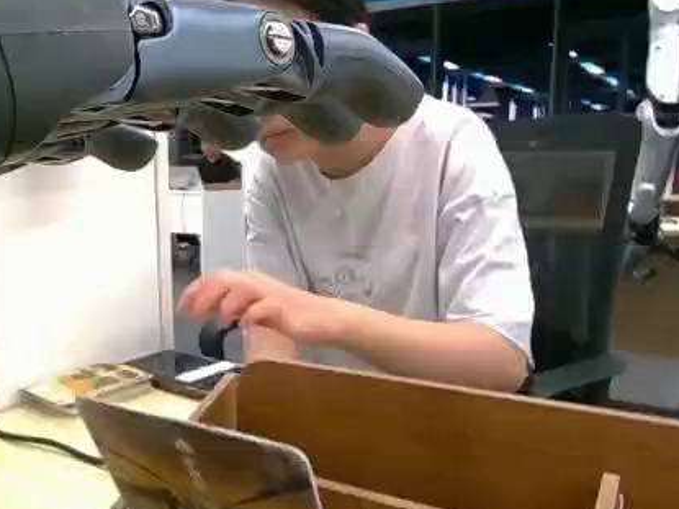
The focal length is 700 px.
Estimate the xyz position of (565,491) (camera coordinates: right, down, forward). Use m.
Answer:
(0.050, 0.054, 0.163)

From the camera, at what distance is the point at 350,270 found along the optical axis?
2.601ft

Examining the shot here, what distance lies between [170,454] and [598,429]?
0.301 feet

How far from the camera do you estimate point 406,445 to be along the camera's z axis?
179mm

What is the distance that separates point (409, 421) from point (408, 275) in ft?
1.94

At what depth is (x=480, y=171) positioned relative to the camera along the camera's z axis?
741mm

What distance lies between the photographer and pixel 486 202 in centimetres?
72.7

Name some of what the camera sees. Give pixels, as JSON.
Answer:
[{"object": "seated person", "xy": [368, 234]}]

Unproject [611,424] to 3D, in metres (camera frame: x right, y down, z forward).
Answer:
(0.057, 0.037, 0.156)

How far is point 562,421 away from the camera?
16.1 cm

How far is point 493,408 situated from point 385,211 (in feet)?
1.98

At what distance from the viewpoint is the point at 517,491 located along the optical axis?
168 millimetres

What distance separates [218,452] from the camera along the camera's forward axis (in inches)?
4.93

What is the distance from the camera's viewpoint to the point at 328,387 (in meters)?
0.19
